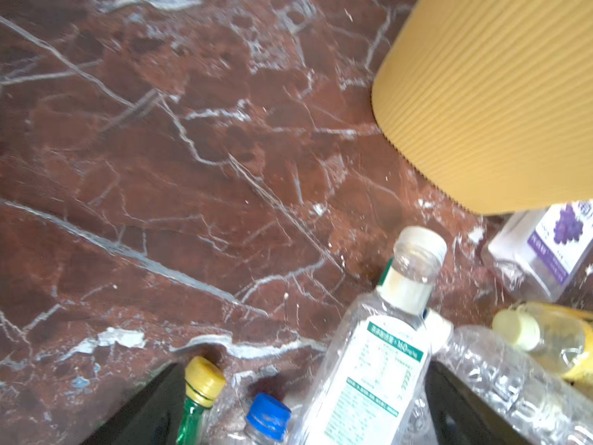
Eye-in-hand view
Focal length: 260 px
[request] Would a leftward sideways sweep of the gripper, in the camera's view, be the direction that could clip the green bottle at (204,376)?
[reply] Yes.
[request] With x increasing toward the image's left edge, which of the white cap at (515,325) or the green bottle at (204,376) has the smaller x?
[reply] The white cap.
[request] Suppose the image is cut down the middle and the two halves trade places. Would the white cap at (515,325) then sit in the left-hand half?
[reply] Yes.
